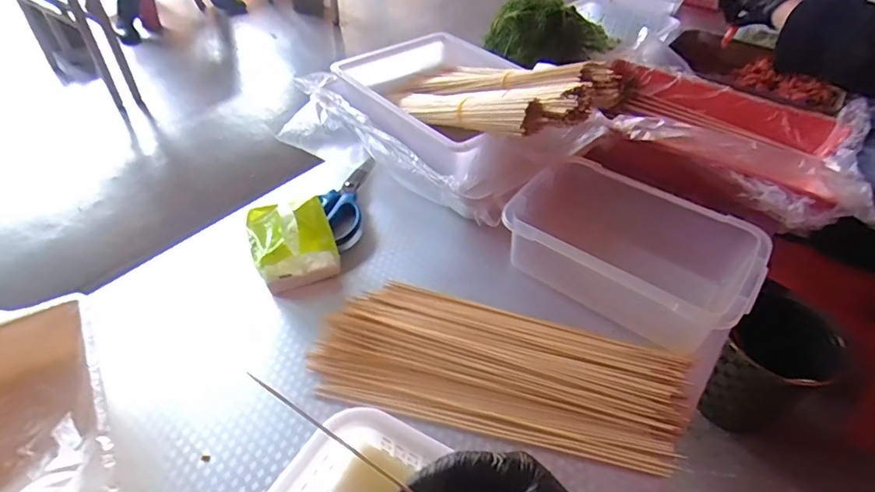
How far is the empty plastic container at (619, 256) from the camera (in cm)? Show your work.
Edge pixels: (506, 207), (753, 302)
Physical size ≈ 32.6 cm
Size in pixels = √((753 − 506)² + (302 − 207)²) = 265 px
Focal length ≈ 500 px
Distance = focal length × physical size ÷ size in pixels = 500 × 32.6 ÷ 265 = 61.5 cm
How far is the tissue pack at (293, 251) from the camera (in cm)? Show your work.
Edge pixels: (280, 203), (304, 285)
Physical size ≈ 10.4 cm
Size in pixels = √((304 − 280)² + (285 − 203)²) = 85 px
Distance = focal length × physical size ÷ size in pixels = 500 × 10.4 ÷ 85 = 61.2 cm
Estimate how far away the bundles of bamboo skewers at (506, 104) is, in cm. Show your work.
Edge pixels: (389, 98), (622, 88)
Physical size ≈ 33.1 cm
Size in pixels = √((622 − 389)² + (98 − 88)²) = 233 px
Distance = focal length × physical size ÷ size in pixels = 500 × 33.1 ÷ 233 = 71.0 cm
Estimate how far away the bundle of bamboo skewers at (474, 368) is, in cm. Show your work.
Edge pixels: (323, 332), (685, 417)
Physical size ≈ 39.2 cm
Size in pixels = √((685 − 323)² + (417 − 332)²) = 372 px
Distance = focal length × physical size ÷ size in pixels = 500 × 39.2 ÷ 372 = 52.7 cm
